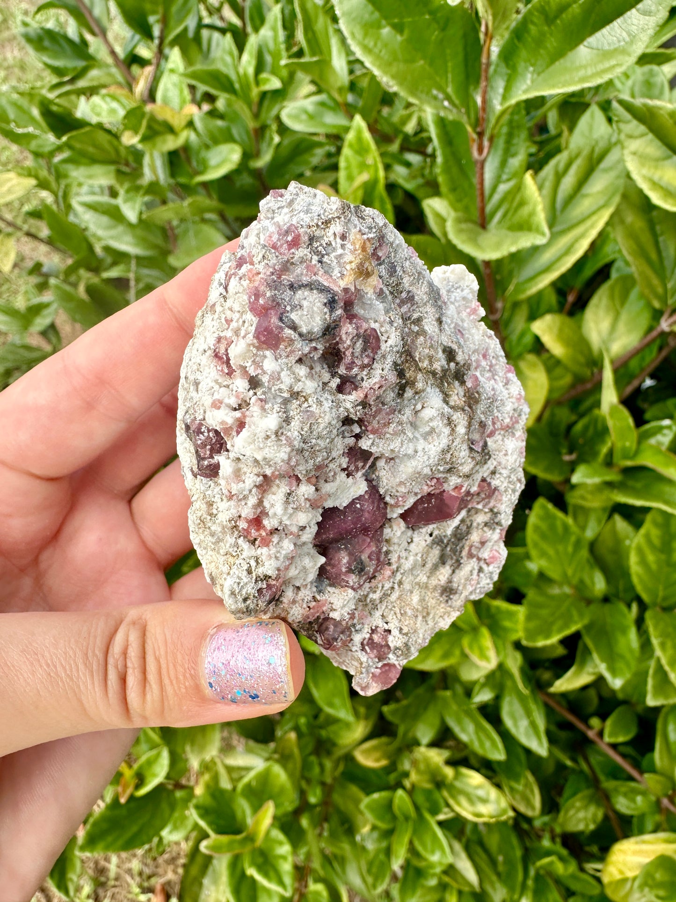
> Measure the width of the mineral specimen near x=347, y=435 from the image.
Approx. 5.6 centimeters.
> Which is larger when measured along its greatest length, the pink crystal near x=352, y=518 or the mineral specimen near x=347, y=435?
The mineral specimen.
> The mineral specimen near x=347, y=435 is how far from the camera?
Approx. 14.9 centimeters.
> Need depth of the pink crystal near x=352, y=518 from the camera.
Approx. 15.5 centimeters.
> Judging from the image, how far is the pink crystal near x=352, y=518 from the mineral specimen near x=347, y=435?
Approx. 1.5 centimeters.
